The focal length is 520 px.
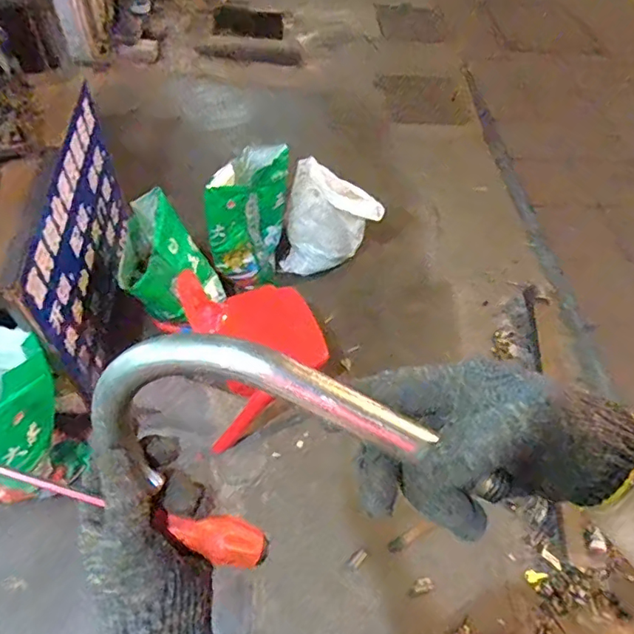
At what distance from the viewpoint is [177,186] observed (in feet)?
7.94

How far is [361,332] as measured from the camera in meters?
1.76

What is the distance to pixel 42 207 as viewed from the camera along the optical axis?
1114mm

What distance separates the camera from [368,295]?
1.76 m

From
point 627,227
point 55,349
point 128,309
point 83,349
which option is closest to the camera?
point 55,349

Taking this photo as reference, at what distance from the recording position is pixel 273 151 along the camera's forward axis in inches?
59.55

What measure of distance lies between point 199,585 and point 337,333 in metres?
1.42

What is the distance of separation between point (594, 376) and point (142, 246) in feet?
4.64

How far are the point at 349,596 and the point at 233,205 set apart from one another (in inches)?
41.73

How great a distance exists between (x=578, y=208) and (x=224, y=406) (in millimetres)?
1343

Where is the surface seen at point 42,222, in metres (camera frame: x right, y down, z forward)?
(-0.574, -0.199, 1.094)

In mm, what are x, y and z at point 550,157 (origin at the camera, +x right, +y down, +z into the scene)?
(772, -527, 1733)

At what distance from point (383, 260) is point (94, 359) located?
38.27 inches

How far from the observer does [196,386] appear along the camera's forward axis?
59.16 inches

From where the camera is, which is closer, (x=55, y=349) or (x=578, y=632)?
(x=55, y=349)

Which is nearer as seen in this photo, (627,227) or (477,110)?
(627,227)

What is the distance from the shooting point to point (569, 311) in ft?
5.88

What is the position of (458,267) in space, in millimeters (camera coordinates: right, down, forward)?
(500, -176, 1847)

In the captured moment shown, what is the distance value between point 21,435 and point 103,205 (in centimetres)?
67.5

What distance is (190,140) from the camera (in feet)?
7.47

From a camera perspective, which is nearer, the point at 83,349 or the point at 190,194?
the point at 83,349

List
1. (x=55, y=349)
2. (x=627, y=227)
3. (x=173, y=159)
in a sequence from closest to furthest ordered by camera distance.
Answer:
(x=55, y=349) < (x=627, y=227) < (x=173, y=159)

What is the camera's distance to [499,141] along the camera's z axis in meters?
1.83
